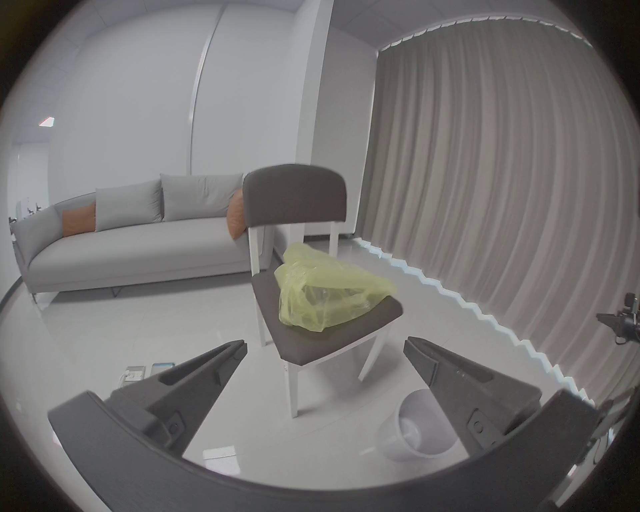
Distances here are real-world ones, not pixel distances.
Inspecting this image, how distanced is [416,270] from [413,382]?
1.269 m

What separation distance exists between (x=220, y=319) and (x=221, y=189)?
101.5 centimetres

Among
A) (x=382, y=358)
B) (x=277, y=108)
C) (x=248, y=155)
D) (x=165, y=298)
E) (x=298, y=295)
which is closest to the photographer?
(x=298, y=295)

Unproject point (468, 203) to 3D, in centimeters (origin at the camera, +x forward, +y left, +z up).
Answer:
(113.6, -123.1, 45.1)

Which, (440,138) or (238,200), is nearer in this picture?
(238,200)

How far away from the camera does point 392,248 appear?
6.352ft

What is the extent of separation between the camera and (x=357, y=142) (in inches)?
75.68

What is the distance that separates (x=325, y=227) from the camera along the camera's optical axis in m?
2.170

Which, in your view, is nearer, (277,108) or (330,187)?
(330,187)

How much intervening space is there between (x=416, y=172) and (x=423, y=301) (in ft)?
4.060

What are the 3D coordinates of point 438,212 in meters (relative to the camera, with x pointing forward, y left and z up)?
(1.419, -1.112, 0.426)

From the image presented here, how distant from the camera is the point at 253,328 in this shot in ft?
2.853

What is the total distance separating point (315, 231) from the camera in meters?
2.182

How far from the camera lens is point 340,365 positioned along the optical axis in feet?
2.386

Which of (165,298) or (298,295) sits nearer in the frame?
(298,295)

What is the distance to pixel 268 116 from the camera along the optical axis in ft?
4.308

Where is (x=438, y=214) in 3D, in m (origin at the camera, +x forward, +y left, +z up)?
(1.425, -1.111, 0.411)

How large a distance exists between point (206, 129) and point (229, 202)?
78.4 cm

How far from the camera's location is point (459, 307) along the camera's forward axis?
118.1 centimetres

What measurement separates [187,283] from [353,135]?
2345 mm

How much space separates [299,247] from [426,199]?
5.029 ft

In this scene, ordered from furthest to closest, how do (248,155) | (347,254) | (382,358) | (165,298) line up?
(347,254) > (248,155) > (165,298) > (382,358)

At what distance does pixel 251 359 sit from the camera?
69.6cm
